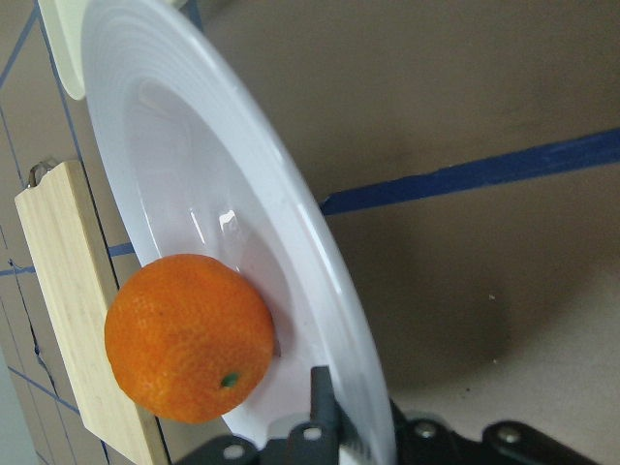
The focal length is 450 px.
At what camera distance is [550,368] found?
0.157 metres

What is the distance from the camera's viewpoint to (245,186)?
0.196 m

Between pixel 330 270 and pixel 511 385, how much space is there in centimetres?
10.7

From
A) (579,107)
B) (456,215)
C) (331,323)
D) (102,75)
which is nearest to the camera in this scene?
(331,323)

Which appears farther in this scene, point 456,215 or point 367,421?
point 456,215

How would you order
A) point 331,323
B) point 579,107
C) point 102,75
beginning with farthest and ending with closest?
point 102,75
point 579,107
point 331,323

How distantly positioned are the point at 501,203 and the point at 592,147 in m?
0.032

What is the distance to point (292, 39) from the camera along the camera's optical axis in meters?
0.202

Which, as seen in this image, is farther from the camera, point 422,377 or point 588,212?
point 422,377

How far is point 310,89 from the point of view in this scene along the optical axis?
20.1cm

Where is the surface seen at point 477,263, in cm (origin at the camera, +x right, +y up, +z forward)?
(5.9, -1.2, 16.4)

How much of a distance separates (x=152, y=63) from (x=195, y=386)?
12.0cm

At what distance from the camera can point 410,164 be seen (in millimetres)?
174

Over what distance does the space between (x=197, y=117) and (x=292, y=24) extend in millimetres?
61

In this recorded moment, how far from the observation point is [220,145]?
19.4cm

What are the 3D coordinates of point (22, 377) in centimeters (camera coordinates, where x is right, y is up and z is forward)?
(-65.2, -32.9, 99.0)

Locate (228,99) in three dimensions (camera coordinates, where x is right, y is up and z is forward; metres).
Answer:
(-0.021, 0.031, 0.108)

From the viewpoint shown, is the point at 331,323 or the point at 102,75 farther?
the point at 102,75

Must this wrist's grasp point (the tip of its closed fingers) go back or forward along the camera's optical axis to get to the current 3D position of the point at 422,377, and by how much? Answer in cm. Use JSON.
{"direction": "forward", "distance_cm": 3.6}

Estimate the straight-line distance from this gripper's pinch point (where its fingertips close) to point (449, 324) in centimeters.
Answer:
5.2

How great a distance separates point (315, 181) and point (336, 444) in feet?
0.425

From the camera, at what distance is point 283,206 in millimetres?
105

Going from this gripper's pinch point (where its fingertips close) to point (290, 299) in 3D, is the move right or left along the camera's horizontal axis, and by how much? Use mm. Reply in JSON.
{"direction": "left", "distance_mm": 22}

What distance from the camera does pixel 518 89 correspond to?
0.143 meters

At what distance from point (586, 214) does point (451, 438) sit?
3.17 inches

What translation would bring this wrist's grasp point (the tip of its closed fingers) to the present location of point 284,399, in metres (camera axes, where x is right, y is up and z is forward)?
(-0.025, -0.017, 0.042)

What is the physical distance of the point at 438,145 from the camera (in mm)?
164
